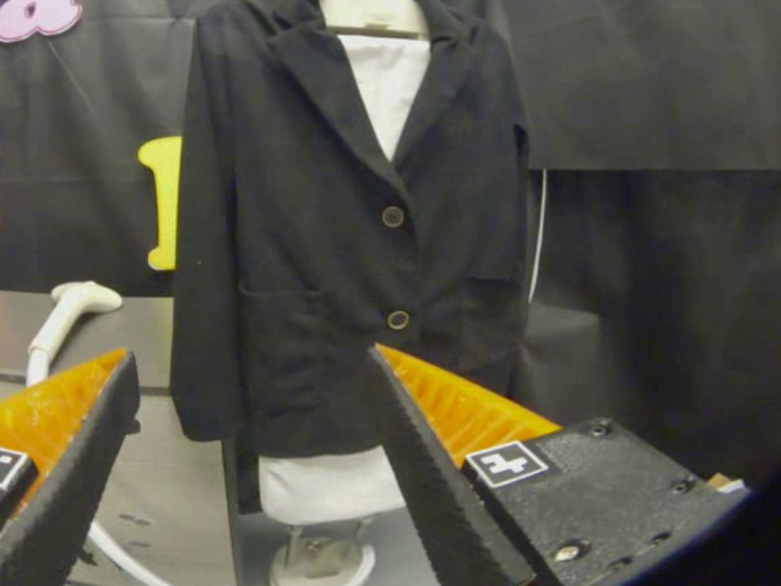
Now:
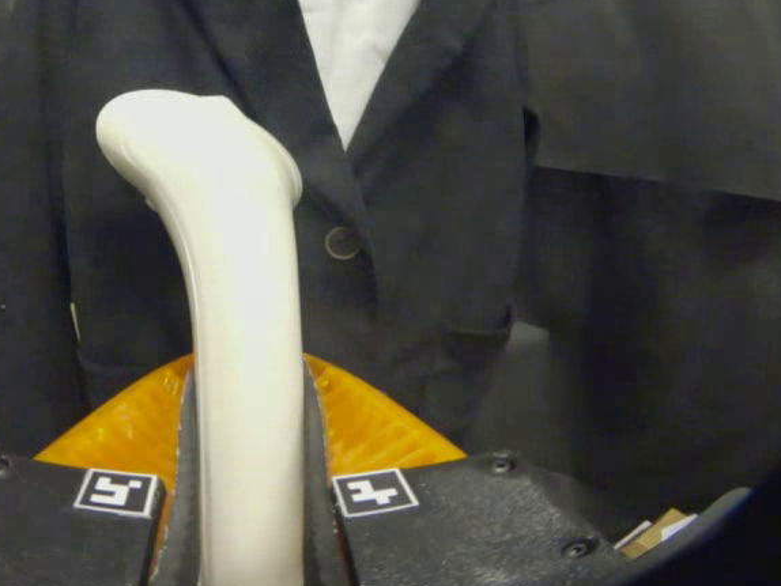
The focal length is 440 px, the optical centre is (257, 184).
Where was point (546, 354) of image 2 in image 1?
[598, 334]
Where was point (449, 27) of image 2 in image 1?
[446, 82]
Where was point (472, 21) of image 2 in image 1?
[461, 76]
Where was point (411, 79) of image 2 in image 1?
[423, 120]
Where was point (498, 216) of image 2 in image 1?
[495, 200]
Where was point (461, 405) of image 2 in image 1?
[489, 335]
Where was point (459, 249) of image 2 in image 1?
[468, 221]
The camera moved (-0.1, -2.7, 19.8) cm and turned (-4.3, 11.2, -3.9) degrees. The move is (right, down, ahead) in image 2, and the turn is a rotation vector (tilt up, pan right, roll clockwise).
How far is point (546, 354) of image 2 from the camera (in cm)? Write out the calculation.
In image 1: (598, 334)
Lens distortion: too large to triangulate
Depth ≈ 69.7 cm
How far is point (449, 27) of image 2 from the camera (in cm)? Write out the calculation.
In image 1: (446, 82)
Lens distortion: too large to triangulate
Depth ≈ 24.5 cm
